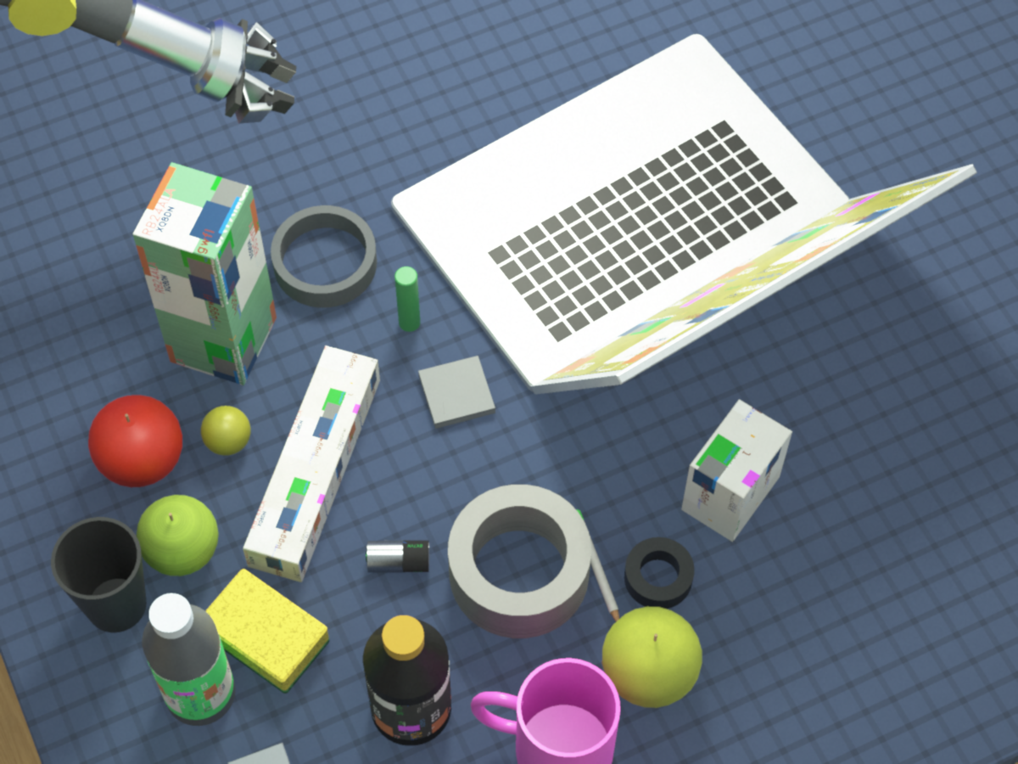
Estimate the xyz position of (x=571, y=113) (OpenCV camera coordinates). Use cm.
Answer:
(5.8, -24.9, 183.1)

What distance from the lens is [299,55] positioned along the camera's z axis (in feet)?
6.158

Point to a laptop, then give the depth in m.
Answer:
(638, 220), 1.774 m

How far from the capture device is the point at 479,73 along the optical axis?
6.128 feet

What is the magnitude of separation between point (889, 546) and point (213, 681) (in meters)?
0.563

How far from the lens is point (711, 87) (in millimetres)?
1846

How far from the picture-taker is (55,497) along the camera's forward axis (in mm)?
1651

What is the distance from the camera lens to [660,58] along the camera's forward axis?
6.109ft

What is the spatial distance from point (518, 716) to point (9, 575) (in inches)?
17.85

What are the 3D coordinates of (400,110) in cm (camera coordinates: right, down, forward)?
(-10.1, -25.3, 184.6)

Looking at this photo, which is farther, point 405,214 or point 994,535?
point 405,214

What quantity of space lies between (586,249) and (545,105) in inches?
6.72

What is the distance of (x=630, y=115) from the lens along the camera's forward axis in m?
1.830

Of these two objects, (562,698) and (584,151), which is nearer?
(562,698)

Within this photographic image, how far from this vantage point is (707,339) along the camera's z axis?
172.8 centimetres

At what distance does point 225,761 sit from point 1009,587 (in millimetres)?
647

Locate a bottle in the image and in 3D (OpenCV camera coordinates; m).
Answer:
(187, 660), at (-0.235, 0.204, 1.449)

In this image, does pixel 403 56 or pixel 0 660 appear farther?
pixel 0 660

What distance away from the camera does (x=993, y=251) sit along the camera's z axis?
177.4 centimetres
